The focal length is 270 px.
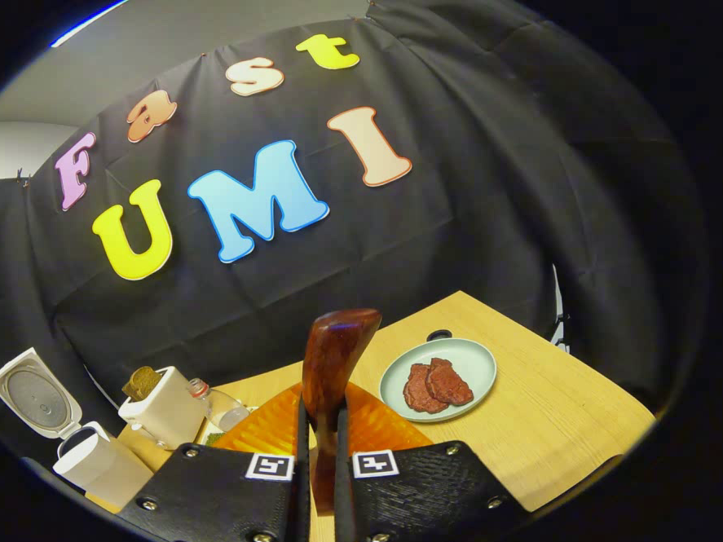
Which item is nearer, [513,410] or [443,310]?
[513,410]

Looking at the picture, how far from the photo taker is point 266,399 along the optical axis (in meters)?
0.53

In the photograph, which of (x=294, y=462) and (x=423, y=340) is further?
(x=423, y=340)

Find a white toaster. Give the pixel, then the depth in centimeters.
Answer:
[163,406], 36.6 centimeters

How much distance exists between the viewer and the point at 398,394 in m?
0.41

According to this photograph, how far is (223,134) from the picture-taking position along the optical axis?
24.79 inches

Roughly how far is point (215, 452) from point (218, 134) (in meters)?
0.89

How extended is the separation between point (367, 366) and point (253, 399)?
1.003ft

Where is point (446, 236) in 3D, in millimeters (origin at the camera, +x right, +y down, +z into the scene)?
(258, -115, 761)

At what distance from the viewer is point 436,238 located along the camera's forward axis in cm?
76.1

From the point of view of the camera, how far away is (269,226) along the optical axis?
69.9cm

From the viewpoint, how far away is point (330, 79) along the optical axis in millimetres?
665

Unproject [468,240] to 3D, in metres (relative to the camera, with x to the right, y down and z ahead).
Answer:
(0.322, -0.103, 0.737)

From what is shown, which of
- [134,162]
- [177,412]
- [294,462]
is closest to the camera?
[294,462]

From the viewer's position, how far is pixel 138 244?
613 millimetres

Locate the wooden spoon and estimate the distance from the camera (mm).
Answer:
(329, 382), 97 mm

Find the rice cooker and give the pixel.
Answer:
[98, 464]

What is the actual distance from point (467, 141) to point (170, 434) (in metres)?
1.13

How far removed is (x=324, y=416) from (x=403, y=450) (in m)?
0.05

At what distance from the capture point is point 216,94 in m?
0.60
